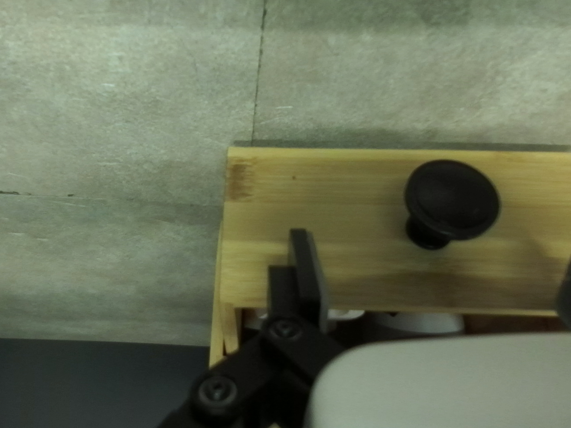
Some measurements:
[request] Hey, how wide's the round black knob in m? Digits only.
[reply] 0.033
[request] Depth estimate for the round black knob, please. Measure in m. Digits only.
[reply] 0.162
